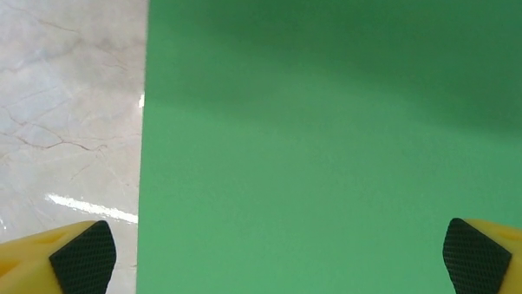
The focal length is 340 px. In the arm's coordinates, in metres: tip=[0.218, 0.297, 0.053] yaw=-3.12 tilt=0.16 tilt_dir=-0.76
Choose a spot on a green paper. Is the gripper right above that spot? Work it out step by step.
Green paper: pixel (351, 75)
Going straight down, the gripper lands at: (291, 158)
Gap right in the picture ≈ 0.021 m
Gap up in the picture ≈ 0.035 m
Picture right, in the arm's axes = (cos(yaw), sin(yaw)) = (cos(-3.12), sin(-3.12)) = (-1.000, -0.022)
Picture up, in the arm's axes = (-sin(yaw), cos(yaw)) = (0.022, -1.000)
Move = gap right × picture right + gap up × picture up = 0.021 × (-1.000, -0.022) + 0.035 × (0.022, -1.000) = (-0.020, -0.035) m
Goal = tip + move = (0.218, 0.297) + (-0.020, -0.035) = (0.198, 0.262) m
Length of the move = √((-0.020)² + (-0.035)²) = 0.040 m
Lined up (within 0.02 m)? 0.040 ≥ 0.02, so no
